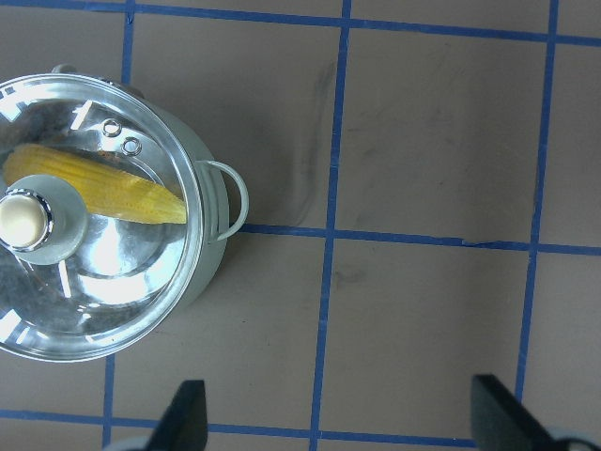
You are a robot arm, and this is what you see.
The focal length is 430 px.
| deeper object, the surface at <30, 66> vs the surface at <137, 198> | surface at <30, 66> |
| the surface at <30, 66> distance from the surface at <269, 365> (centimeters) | 43.9 |
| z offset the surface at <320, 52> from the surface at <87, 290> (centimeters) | 6.5 |
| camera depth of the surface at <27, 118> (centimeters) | 38.8 |
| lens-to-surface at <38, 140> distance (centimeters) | 40.8 |
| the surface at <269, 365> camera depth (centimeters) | 51.0 |
